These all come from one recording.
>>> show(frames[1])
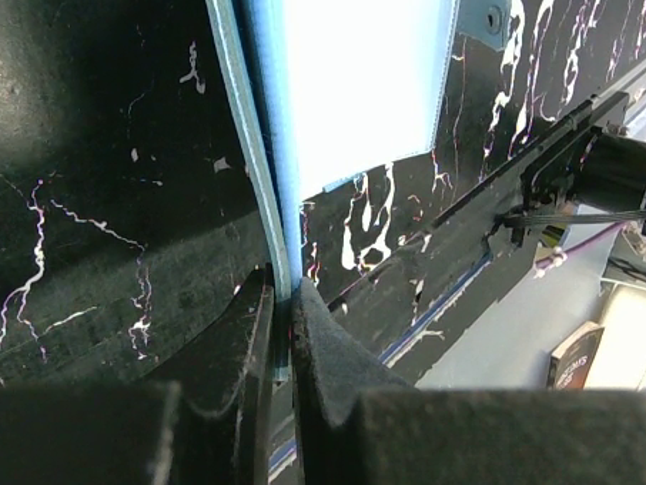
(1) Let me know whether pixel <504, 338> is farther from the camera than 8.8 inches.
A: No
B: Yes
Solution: B
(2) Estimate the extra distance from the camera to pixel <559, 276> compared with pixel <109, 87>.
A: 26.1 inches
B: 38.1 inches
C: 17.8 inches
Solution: C
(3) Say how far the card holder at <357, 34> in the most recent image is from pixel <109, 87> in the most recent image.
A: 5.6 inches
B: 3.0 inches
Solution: B
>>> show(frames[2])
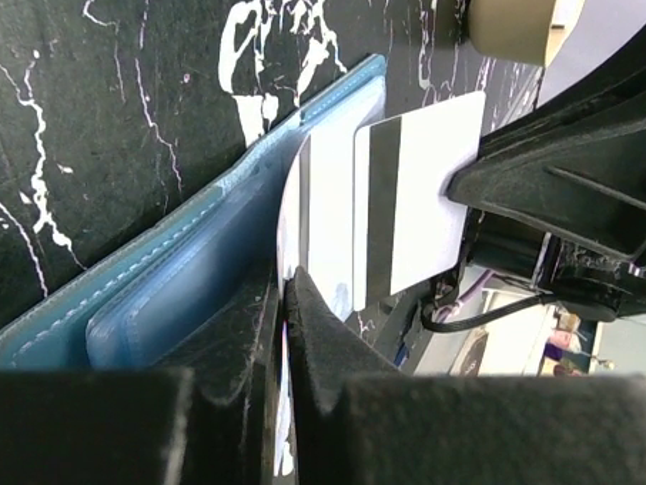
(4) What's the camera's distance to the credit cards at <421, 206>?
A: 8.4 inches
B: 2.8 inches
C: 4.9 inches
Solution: A
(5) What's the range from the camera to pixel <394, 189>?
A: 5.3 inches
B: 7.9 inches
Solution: B
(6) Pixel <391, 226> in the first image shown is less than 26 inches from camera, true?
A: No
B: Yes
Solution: B
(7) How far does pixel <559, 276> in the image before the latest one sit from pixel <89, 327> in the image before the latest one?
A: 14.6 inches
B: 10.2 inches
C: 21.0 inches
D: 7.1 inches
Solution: C
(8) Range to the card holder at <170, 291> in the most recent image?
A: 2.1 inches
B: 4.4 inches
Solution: B
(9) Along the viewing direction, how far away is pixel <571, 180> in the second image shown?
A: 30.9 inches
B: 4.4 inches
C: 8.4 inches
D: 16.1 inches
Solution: C
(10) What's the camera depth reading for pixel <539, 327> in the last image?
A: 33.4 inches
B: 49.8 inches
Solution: A
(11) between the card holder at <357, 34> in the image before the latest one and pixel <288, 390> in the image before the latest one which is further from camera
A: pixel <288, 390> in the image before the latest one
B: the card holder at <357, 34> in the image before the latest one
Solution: A
